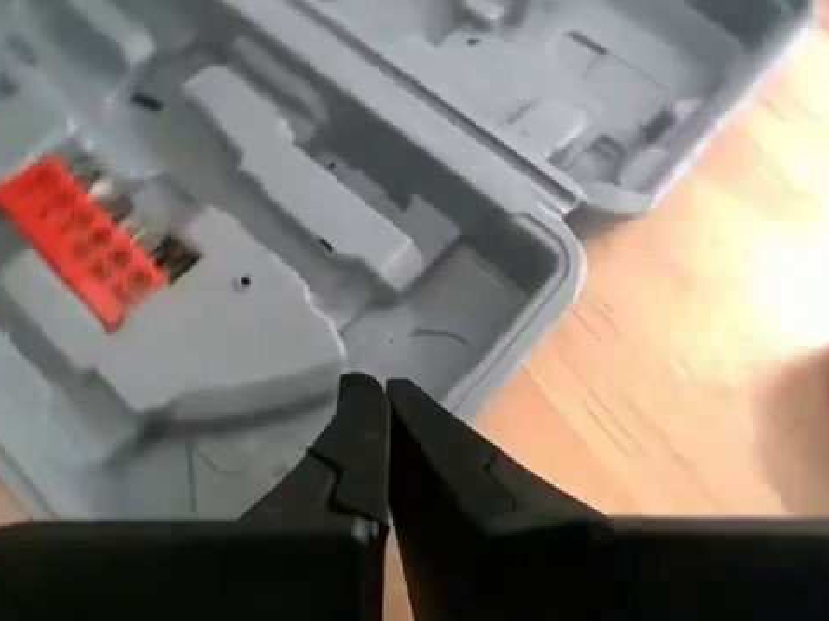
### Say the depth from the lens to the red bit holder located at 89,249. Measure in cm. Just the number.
12.3

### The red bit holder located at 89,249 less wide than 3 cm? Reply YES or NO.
YES.

